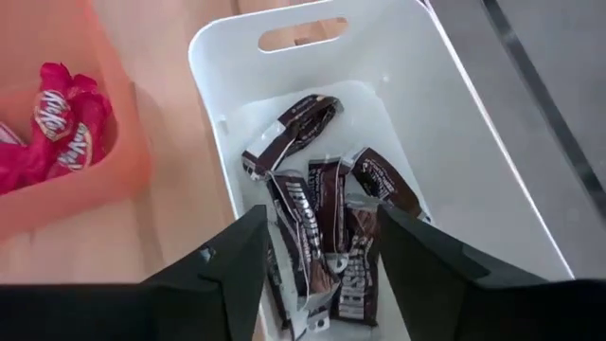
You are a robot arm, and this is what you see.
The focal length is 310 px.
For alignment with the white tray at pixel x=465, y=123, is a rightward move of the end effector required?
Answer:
Yes
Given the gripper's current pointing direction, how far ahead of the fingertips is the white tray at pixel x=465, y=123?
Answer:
7.2 centimetres
